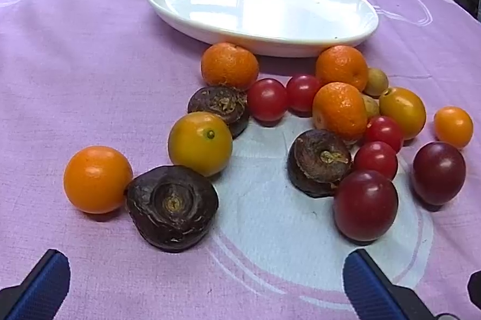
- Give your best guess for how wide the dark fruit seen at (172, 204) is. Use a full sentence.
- In reality, the dark fruit seen at (172, 204) is 44 millimeters wide.
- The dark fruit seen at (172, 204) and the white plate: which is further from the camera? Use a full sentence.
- For the dark fruit seen at (172, 204) versus the white plate, the deeper object is the white plate.
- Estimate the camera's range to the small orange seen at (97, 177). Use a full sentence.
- The z-distance from the camera to the small orange seen at (97, 177) is 165 millimeters.
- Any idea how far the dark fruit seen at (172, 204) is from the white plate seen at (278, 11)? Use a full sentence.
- Taking depth into account, the dark fruit seen at (172, 204) and the white plate seen at (278, 11) are 287 millimeters apart.
